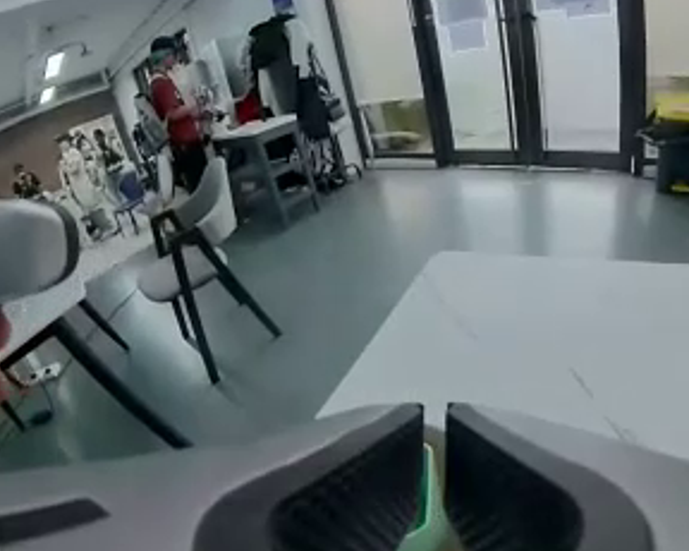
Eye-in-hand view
The depth of pixel x=266, y=178 is 267cm.
Going straight from pixel x=230, y=418 to pixel x=592, y=271 covers 142cm.
The Euclidean distance from pixel x=383, y=279 to pixel x=494, y=8 measures 209cm.
The z-distance from the camera to pixel x=383, y=279 is 192cm.
Measured from the camera, the closer of pixel x=240, y=20 and pixel x=517, y=372 is pixel x=517, y=372.
